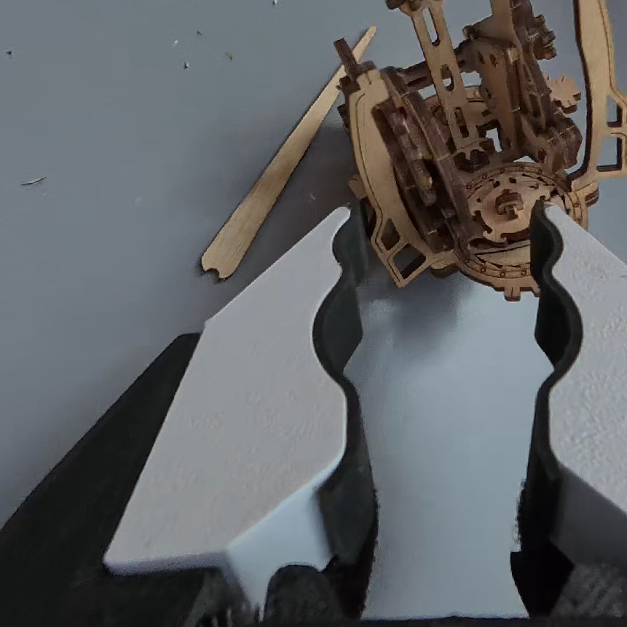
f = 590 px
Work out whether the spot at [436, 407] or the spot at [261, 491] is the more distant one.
spot at [436, 407]

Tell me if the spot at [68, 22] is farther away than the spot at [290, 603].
Yes

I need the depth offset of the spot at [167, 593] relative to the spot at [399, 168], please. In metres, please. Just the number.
-0.070

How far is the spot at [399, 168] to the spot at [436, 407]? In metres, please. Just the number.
0.072

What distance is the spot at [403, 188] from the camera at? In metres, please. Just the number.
0.140

